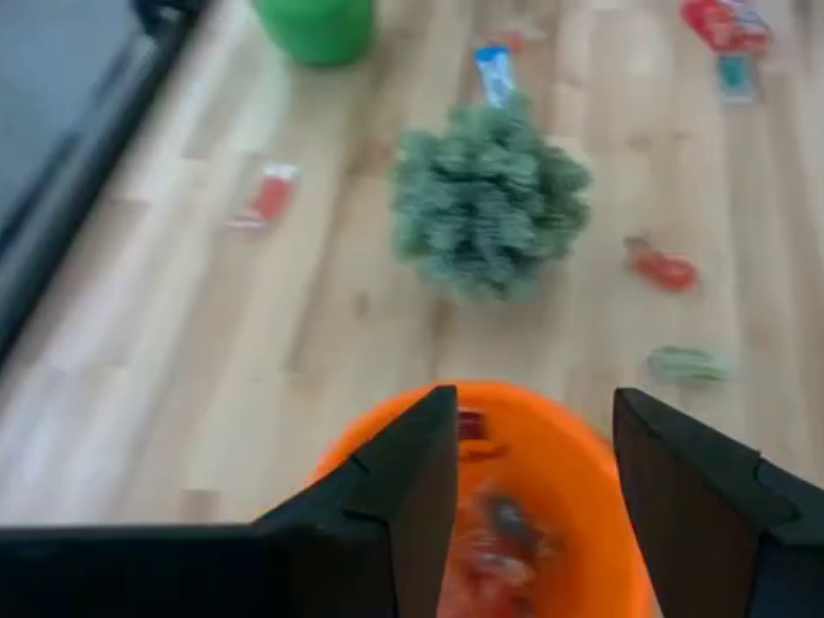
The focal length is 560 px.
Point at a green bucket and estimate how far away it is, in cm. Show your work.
Location: (320, 28)
Endpoints: (268, 32), (373, 32)
Span in the image = 373 − 268 = 105 px
True span ≈ 10.4 cm
Depth = focal length × true span / span in the image = 560 × 10.4 / 105 = 55.5 cm
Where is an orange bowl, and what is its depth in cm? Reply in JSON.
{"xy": [534, 454], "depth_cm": 31.5}
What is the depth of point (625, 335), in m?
0.438
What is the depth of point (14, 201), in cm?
165.7
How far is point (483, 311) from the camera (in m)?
0.453
